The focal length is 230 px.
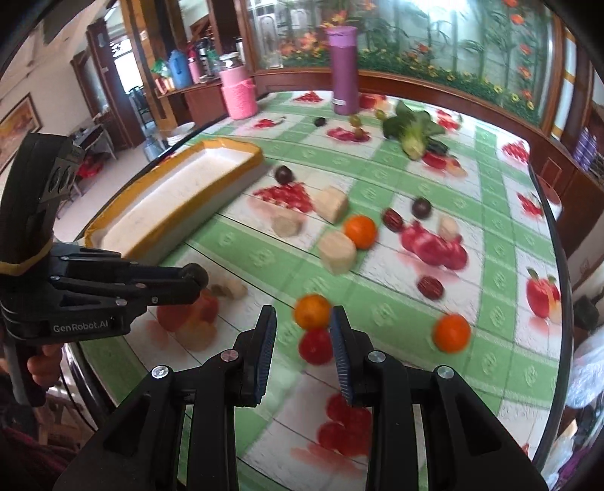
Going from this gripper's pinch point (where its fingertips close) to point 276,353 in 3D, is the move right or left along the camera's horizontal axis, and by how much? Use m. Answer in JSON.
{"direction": "left", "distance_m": 0.021}

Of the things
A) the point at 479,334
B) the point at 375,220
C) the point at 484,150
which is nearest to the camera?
the point at 479,334

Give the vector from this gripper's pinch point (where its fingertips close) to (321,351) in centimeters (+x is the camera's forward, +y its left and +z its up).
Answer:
(4.1, -1.6, -4.1)

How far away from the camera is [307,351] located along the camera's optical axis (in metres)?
0.173

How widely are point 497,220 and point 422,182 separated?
5.17 inches

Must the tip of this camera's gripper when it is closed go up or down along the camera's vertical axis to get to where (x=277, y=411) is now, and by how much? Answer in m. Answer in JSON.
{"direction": "down", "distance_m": 0.091}

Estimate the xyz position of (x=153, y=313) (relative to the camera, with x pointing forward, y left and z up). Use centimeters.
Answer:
(21.6, 16.4, -6.8)

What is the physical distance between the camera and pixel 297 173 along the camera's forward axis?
33.1 cm

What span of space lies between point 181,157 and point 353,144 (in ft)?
1.062

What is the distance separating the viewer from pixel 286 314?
0.677 ft

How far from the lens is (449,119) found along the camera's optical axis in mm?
395

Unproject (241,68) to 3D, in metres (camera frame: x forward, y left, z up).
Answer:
(0.417, 0.139, 0.439)

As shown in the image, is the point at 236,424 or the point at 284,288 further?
the point at 284,288

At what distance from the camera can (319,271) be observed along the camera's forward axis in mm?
230

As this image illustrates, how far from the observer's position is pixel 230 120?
0.529 m

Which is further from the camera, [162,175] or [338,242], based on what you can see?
[162,175]

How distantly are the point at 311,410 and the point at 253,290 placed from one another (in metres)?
0.125

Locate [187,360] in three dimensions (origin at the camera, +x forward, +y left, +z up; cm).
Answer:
(18.4, 10.6, -10.2)

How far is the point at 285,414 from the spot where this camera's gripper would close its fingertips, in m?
0.097

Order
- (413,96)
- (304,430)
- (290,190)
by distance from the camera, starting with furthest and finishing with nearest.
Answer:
(413,96) → (290,190) → (304,430)

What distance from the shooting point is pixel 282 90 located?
1.205 metres

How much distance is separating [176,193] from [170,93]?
5.941 ft

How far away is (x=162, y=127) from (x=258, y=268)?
8.397 ft

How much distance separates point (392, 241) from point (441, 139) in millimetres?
328

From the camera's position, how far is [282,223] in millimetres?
248

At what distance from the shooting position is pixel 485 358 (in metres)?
0.149

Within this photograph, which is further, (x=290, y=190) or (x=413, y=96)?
(x=413, y=96)
